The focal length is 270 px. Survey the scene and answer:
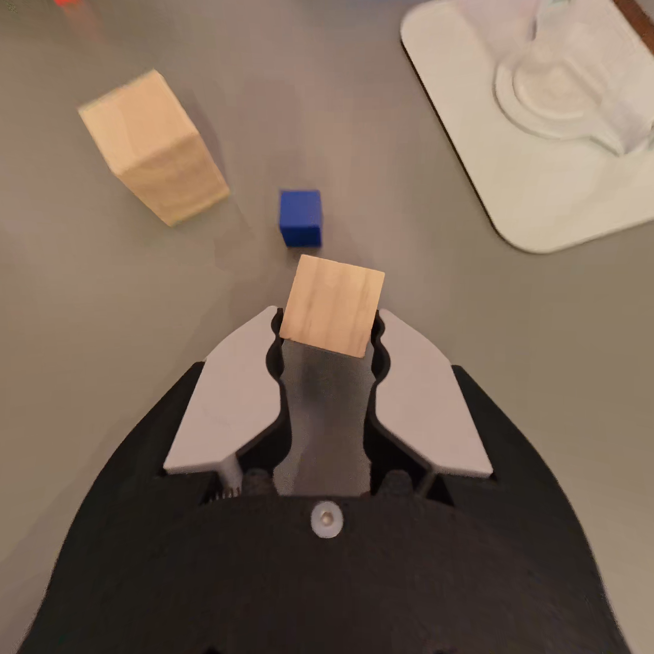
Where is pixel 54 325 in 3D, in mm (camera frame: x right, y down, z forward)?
(-182, -1, 183)

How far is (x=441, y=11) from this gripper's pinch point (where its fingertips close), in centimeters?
28.0

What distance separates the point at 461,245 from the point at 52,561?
311 millimetres

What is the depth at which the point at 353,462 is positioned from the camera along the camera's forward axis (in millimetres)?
162

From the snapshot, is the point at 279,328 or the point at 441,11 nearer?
the point at 279,328

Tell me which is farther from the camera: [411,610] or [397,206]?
[397,206]

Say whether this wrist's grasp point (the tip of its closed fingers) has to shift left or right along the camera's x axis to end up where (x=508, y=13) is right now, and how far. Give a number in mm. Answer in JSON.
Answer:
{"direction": "right", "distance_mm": 147}

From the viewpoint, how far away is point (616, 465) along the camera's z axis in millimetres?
157

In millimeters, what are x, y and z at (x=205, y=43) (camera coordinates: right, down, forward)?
(-102, -238, 230)

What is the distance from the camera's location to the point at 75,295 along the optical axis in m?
0.187

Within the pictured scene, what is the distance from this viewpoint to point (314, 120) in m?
0.212

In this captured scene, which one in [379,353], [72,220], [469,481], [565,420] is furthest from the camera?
[72,220]

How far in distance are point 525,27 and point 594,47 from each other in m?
0.053

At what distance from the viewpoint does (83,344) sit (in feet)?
0.591

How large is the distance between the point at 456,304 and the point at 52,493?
0.890ft

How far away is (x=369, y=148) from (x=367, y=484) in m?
0.230

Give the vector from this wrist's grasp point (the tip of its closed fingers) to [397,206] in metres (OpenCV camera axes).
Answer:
(0.050, -0.078, 0.050)

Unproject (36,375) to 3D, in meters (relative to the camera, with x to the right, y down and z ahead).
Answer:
(-0.186, 0.031, 0.176)

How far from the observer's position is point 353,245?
0.623 feet

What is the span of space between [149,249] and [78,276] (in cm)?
5.1

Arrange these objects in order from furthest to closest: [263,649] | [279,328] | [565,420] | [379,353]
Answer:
[565,420]
[279,328]
[379,353]
[263,649]

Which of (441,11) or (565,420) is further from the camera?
(441,11)

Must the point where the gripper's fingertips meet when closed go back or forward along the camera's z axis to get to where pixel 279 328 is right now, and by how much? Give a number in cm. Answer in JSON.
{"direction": "back", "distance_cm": 2.0}

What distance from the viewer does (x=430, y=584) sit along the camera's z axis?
0.141 ft

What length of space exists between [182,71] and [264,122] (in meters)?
0.088

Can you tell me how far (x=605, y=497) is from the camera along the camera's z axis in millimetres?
154

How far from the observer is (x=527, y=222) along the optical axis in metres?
0.185
